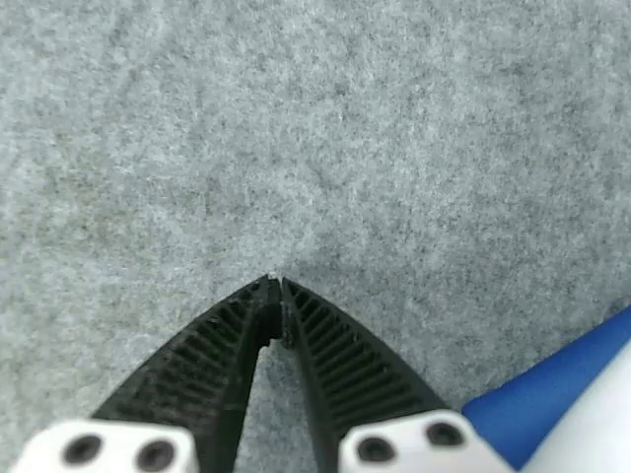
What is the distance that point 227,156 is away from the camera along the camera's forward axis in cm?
13.6

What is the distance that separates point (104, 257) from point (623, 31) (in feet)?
0.591

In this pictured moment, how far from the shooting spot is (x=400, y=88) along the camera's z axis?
0.462ft

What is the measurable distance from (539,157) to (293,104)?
0.079 m

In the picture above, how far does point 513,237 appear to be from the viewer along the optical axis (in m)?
0.140

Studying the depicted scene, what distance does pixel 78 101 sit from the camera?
134 mm

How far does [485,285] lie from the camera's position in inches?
5.47

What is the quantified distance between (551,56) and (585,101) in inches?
0.70

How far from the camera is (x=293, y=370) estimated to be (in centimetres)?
13.1

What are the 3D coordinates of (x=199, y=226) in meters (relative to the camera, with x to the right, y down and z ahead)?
(-0.033, -0.001, 0.134)

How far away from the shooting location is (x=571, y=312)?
0.458ft

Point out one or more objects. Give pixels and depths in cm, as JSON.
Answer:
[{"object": "blue shirt", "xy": [552, 395], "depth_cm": 11.7}]

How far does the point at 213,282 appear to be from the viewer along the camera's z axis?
13.3 centimetres

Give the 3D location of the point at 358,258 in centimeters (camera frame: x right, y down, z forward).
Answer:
(1.5, 0.9, 13.7)

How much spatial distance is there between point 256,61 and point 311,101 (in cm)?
2.0
